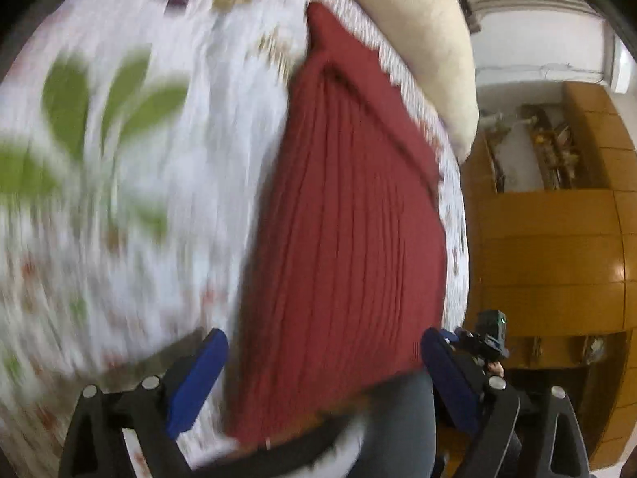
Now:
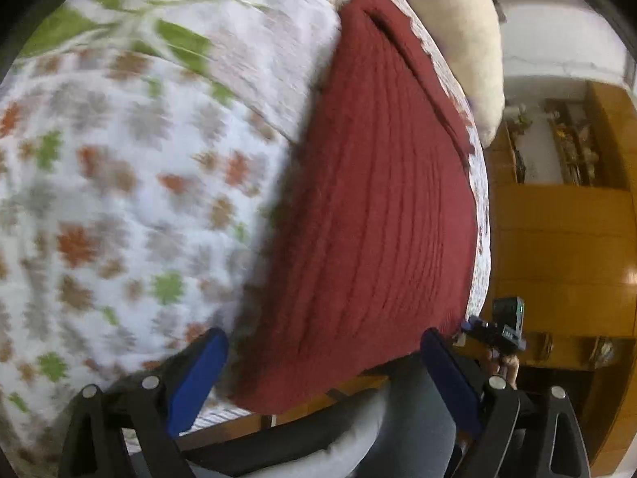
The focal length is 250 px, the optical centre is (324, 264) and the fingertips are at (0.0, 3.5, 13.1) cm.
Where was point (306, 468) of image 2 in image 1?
out of view
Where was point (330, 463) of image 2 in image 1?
[313, 477]
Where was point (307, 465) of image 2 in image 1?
out of view
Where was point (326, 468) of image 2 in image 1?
out of view
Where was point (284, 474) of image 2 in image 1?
out of view
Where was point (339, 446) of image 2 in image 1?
[321, 462]
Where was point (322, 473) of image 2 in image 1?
out of view
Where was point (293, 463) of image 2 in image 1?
[280, 477]
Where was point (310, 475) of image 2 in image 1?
out of view
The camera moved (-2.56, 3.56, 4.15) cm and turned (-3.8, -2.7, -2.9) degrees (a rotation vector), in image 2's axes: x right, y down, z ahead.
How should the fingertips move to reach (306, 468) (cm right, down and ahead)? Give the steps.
Same point in image 1: out of view, so can't triangulate
Depth by eye ≈ 23.0 cm
Right of the camera ≈ -2.2 cm
Down from the camera ≈ 25.1 cm
Offset = (right, down, depth) - fingertips = (-2.2, 25.1, 23.0) - (0.0, 3.5, 13.1) = (-2.2, 21.6, 9.9) cm
Between the fingers? no
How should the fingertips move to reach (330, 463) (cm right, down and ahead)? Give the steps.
Same point in image 1: (313, 477)
Lens distortion: too large to triangulate
Depth by eye ≈ 25.2 cm
Right of the camera ≈ 0.7 cm
Down from the camera ≈ 26.1 cm
Offset = (right, down, depth) - fingertips = (0.7, 26.1, 25.2) - (0.0, 3.5, 13.1) = (0.7, 22.6, 12.1) cm
Between the fingers? no
